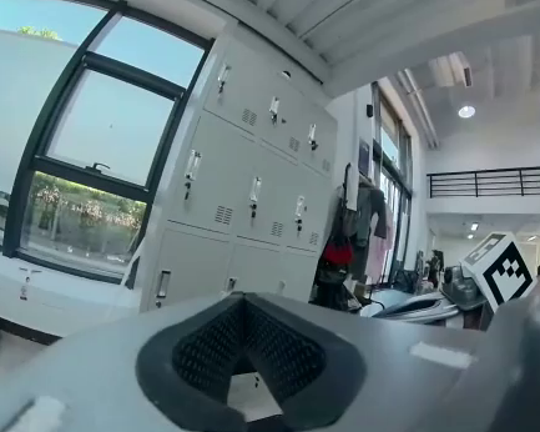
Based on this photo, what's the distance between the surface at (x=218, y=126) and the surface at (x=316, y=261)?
approximately 89 cm
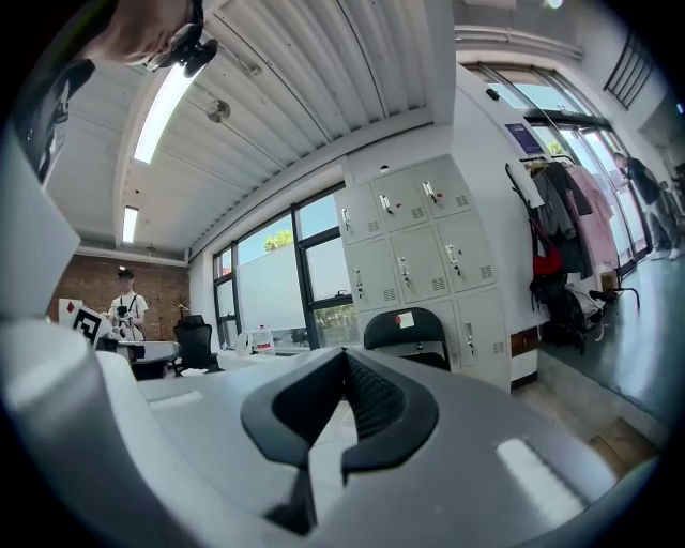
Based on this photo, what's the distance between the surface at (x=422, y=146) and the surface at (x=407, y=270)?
approximately 145 cm
